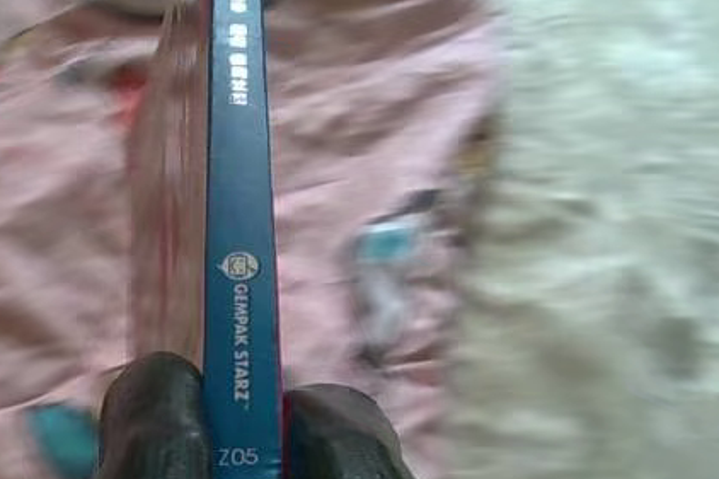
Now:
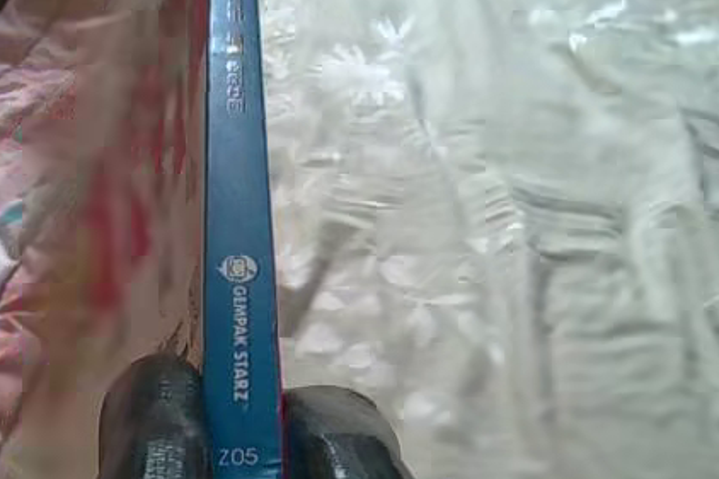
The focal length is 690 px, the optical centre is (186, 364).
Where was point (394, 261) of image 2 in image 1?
out of view
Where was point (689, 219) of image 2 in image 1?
out of view
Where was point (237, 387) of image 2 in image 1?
moved
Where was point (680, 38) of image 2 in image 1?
out of view
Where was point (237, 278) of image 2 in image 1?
moved
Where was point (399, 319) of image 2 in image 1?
out of view
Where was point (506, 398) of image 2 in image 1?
out of view
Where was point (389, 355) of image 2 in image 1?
out of view
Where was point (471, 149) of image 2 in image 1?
out of view
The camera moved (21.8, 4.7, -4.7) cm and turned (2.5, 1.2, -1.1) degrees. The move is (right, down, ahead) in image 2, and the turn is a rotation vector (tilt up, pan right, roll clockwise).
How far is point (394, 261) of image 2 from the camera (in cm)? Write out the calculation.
Same point in image 1: out of view, so can't triangulate
Depth by eye: about 48.4 cm
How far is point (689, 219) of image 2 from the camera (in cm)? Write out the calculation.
Same point in image 1: out of view, so can't triangulate
Depth by eye: about 52.8 cm
